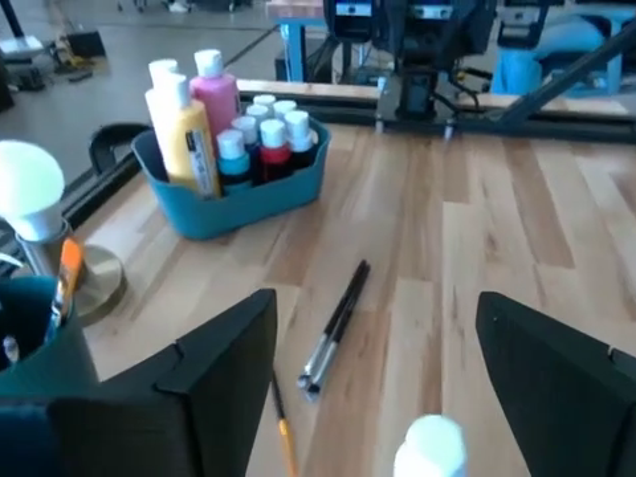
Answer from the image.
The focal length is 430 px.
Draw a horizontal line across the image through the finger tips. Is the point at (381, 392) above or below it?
below
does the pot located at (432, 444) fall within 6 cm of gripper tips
no
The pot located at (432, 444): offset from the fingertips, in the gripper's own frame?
right 3.2 cm, then down 9.5 cm, then forward 5.2 cm
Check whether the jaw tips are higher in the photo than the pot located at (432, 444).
yes
